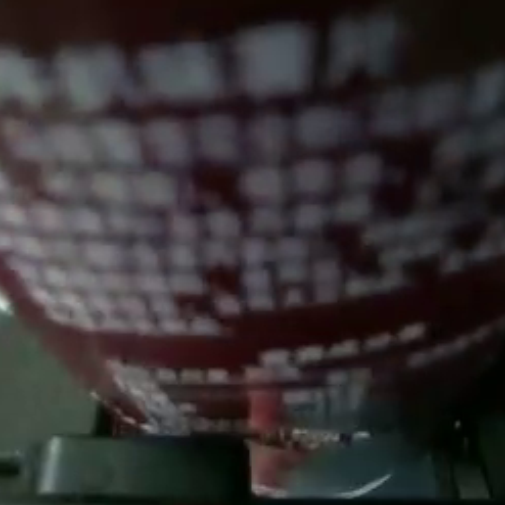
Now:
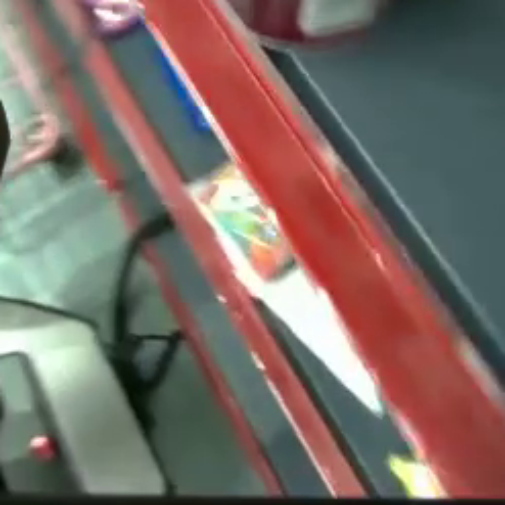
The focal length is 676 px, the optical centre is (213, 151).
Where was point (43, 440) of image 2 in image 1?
out of view
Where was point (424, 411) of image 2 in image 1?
out of view
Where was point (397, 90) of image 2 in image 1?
out of view
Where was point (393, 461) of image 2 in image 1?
out of view
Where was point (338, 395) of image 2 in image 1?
out of view
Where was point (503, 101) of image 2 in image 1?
out of view
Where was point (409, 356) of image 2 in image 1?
out of view
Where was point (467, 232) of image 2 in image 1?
out of view
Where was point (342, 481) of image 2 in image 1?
out of view
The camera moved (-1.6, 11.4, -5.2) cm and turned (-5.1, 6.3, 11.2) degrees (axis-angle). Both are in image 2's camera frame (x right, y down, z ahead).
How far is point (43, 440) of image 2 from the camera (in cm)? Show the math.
Match in image 1: out of view, so can't triangulate
Depth by eye ≈ 84.1 cm
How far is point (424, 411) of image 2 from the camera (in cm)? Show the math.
Match in image 1: out of view, so can't triangulate
Depth by eye ≈ 19.7 cm
